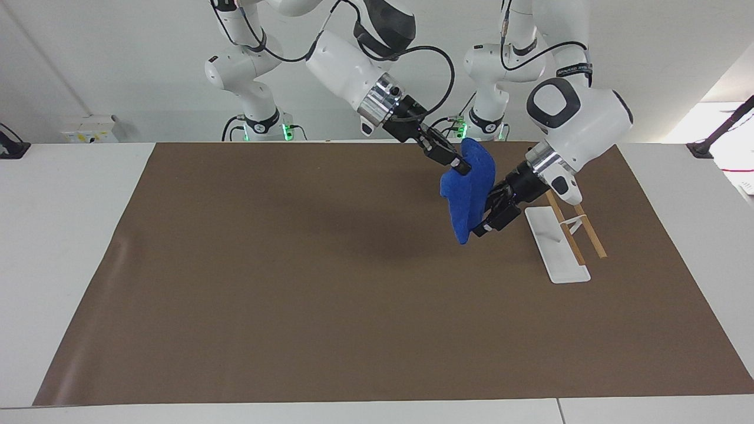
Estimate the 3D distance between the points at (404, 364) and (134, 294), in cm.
69.0
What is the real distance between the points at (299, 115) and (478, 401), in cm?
159.3
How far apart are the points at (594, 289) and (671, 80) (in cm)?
156.1
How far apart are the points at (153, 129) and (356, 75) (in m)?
1.77
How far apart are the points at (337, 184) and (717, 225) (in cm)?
115.4
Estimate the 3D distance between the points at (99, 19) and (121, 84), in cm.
31.5
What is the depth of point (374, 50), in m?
0.65
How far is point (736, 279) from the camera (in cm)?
98.0
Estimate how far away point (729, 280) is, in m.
0.98
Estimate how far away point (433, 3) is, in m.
1.48
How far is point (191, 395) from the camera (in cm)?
78.1
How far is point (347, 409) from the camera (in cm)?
77.3
